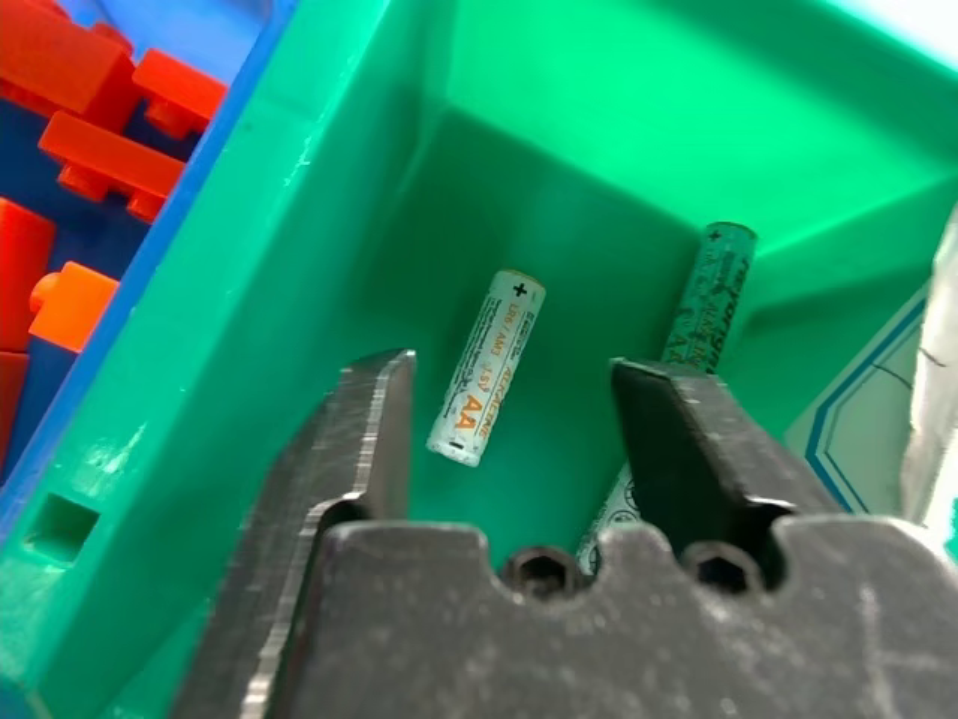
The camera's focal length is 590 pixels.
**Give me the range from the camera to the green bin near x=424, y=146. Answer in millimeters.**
161 mm

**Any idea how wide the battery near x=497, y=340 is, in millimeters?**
14 mm

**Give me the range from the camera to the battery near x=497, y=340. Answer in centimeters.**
15.4 cm

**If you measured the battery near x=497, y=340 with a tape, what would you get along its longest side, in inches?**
2.0 in

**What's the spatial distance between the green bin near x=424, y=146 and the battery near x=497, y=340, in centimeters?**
5.7 cm

